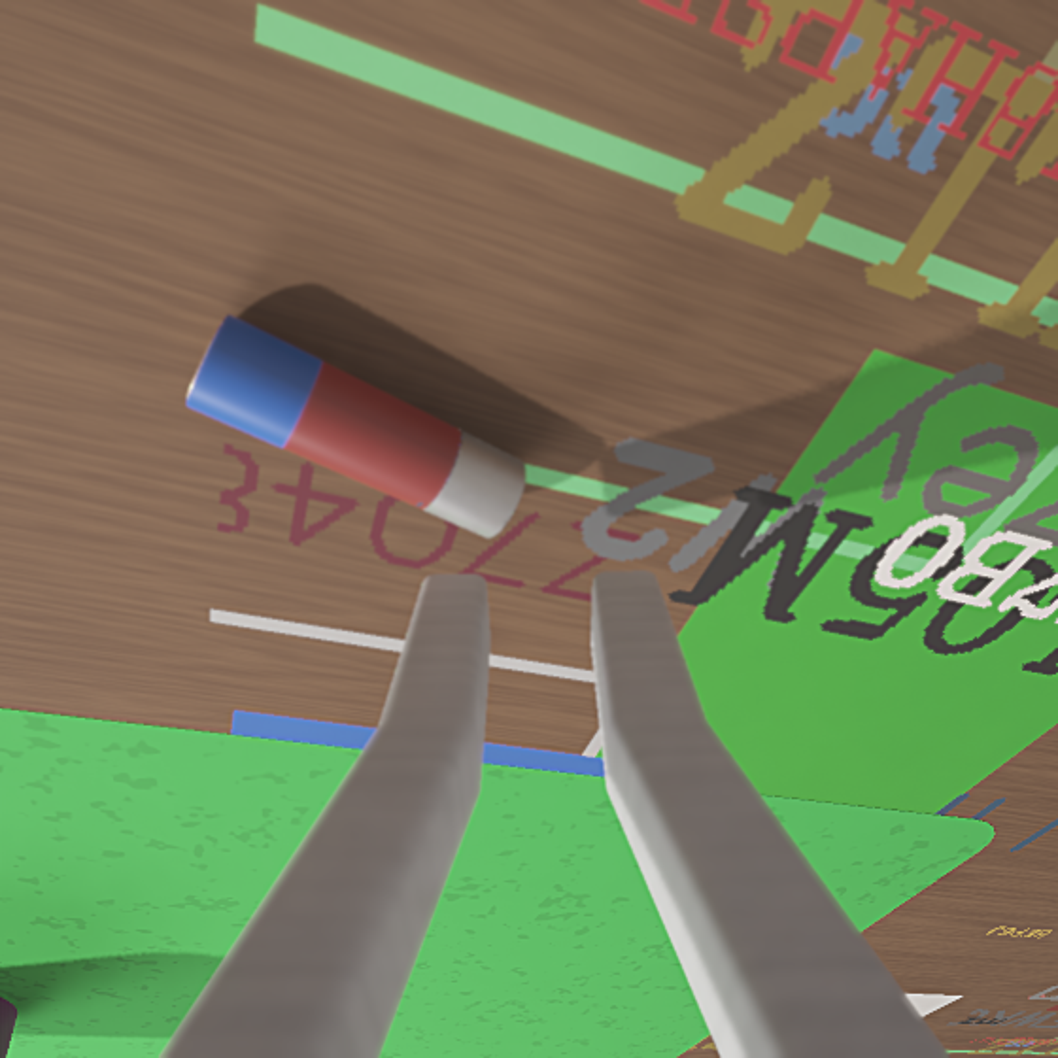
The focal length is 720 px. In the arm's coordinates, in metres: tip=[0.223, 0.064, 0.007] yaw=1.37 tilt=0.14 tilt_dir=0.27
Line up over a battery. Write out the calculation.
Battery: pixel (354, 427)
Where the gripper would land: (528, 506)
Error right in the picture ≈ -0.026 m
Error up in the picture ≈ 0.027 m
Picture right, in the arm's axes = (cos(yaw), sin(yaw)) = (cos(1.37), sin(1.37)) = (0.199, 0.980)
Picture up, in the arm's axes = (-sin(yaw), cos(yaw)) = (-0.980, 0.199)
Move = error right × picture right + error up × picture up = -0.026 × (0.199, 0.980) + 0.027 × (-0.980, 0.199) = (-0.032, -0.020) m
Target = tip + move = (0.223, 0.064) + (-0.032, -0.020) = (0.191, 0.044) m
Length of the move = √((-0.032)² + (-0.020)²) = 0.038 m
Lined up before moving (within 0.02 m)? 0.038 ≥ 0.02, so no
